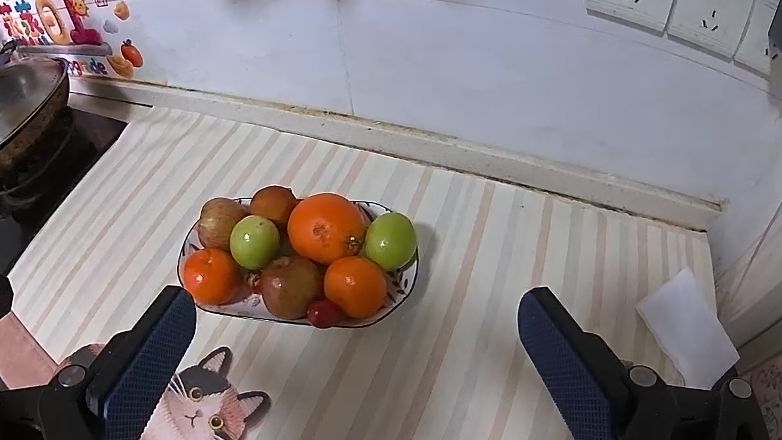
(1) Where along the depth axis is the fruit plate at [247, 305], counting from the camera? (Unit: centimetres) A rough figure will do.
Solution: 42
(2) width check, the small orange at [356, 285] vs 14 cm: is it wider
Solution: No
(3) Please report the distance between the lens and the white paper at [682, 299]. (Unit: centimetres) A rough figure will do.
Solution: 34
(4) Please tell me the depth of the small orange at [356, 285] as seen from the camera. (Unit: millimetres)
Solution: 369
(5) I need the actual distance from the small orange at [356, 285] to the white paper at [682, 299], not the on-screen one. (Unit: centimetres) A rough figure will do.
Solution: 39
